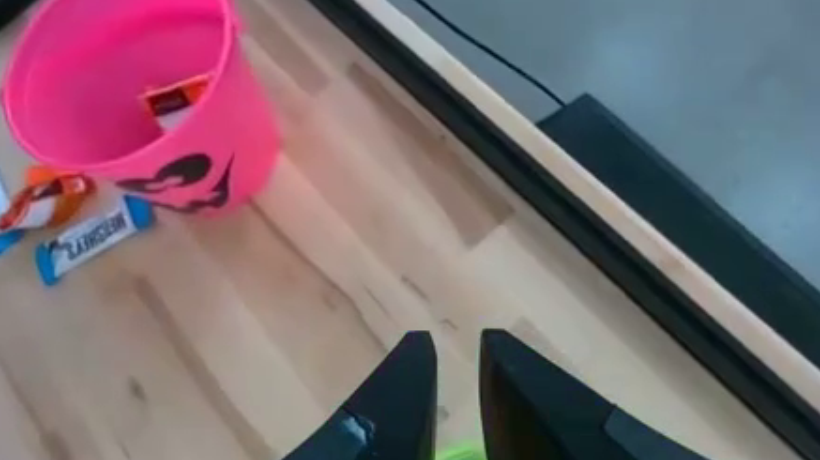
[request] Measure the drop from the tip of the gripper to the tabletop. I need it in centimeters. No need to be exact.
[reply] 26 centimetres
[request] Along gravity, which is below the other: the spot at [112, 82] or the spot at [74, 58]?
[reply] The spot at [112, 82]
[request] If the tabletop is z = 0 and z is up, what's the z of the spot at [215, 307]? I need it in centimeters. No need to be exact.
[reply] 0 centimetres
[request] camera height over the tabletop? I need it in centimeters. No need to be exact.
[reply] 37 centimetres
